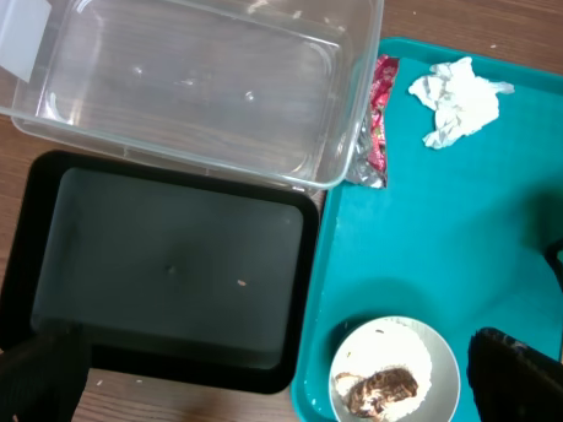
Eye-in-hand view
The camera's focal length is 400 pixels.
Query: what's the in-plane offset to the white bowl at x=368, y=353 from the tool tip's line
Answer in inches. Leave out the unit. Positive means left and up.
Result: -3.4, -9.2
Query: my fingertips and the black tray at x=161, y=255, less than 30 inches apart? (Y/N)
Result: Y
Query: The distance from the gripper fingertips to the white tissue is what in inches? Leave out the unit.
Result: 15.1
Query: In this image, how far are the gripper's fingertips from the teal tray at x=431, y=248 in inches? Leave out the unit.
Result: 14.1
